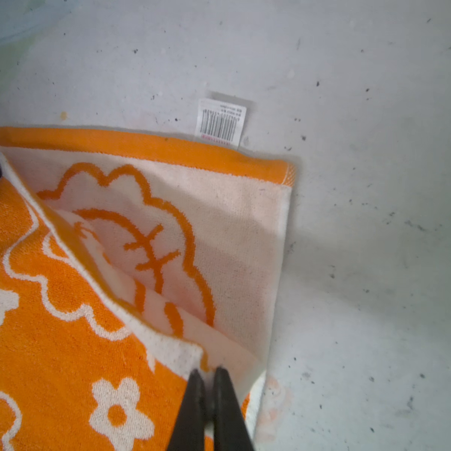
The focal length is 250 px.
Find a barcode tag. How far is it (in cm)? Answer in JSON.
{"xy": [220, 118], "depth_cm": 15.8}
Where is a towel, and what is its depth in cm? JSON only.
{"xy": [122, 265], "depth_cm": 17.4}
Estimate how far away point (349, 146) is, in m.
0.141
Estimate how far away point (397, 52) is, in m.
0.134
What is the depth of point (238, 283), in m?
0.158
